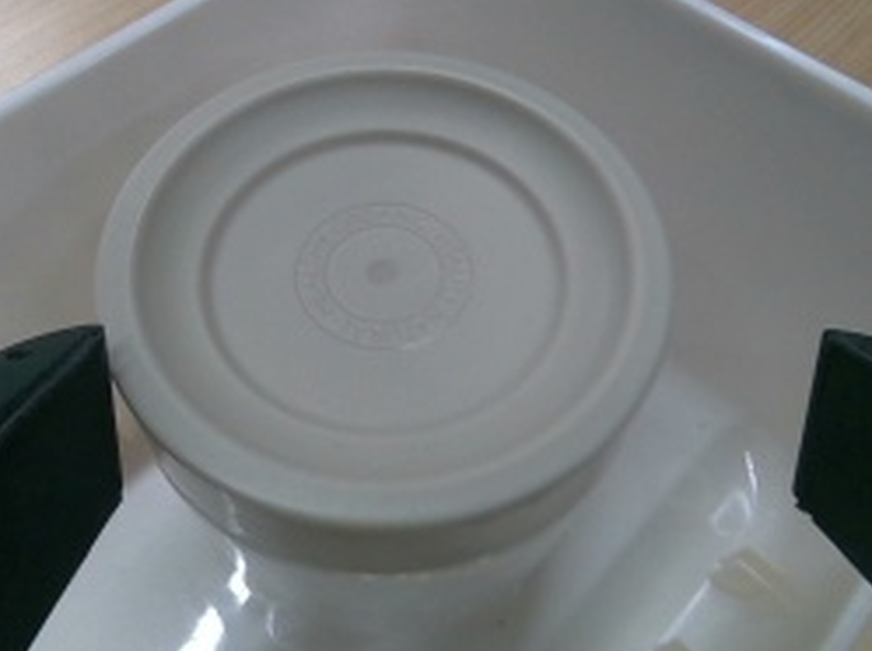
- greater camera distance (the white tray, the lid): white tray
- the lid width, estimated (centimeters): 8
